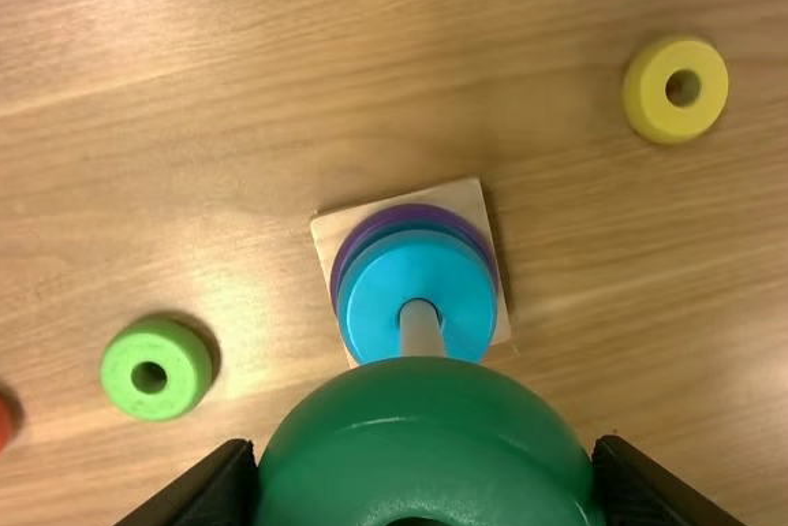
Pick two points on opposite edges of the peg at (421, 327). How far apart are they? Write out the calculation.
Actual span ~ 1.3 cm
Edges: (400, 329), (439, 327)
Span in the image = sqrt((439 - 400)**2 + (329 - 327)**2) = 39 px
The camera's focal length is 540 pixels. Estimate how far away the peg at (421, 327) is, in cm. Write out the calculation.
Distance from the camera = focal length * actual span / span in the image = 540 * 1.3 / 39 = 18.0 cm
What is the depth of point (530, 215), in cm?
27.8
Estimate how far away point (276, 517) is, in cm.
7.9
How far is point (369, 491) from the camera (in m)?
0.076
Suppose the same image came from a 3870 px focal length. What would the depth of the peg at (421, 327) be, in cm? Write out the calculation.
Distance from the camera = focal length * actual span / span in the image = 3870 * 1.3 / 39 = 129.0 cm
